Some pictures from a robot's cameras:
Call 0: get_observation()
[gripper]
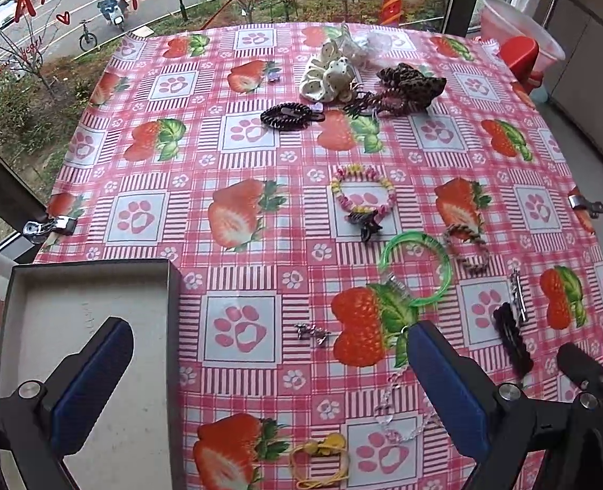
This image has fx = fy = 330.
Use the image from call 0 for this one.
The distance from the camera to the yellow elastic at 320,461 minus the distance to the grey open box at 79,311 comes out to -40 mm.
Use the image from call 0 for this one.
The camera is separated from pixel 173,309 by 278 mm.
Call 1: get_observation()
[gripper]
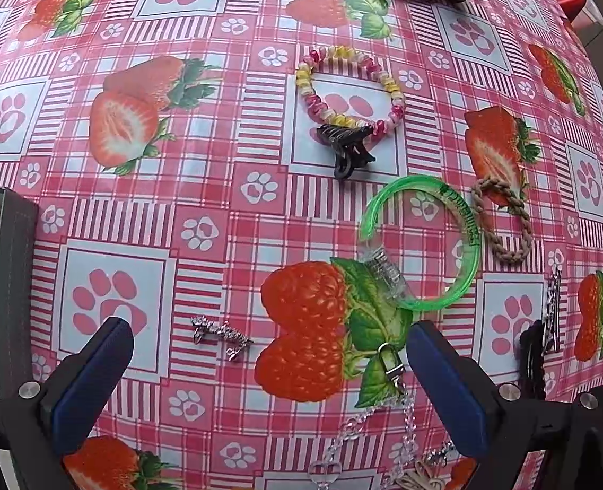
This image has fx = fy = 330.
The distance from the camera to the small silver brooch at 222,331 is 162 mm.
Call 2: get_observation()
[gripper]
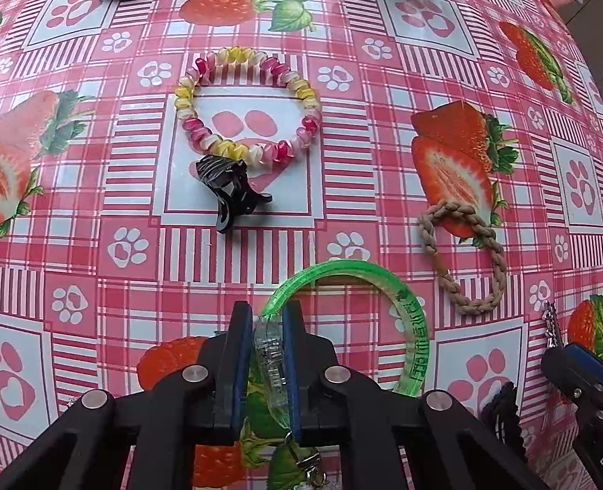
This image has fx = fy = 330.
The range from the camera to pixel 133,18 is 148 mm.
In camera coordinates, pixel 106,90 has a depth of 139 mm.
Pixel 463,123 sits 169 mm from the camera.
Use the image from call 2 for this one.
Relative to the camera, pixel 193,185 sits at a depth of 139 mm.
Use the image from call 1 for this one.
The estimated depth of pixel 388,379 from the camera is 166 mm.
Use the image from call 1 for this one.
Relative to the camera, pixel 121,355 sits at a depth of 95 mm.
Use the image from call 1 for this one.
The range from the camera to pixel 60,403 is 58 mm.
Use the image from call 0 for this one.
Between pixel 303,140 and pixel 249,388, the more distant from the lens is pixel 303,140.
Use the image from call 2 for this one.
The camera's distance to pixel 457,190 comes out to 160 mm.
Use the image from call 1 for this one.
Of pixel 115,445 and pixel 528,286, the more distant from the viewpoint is pixel 528,286.
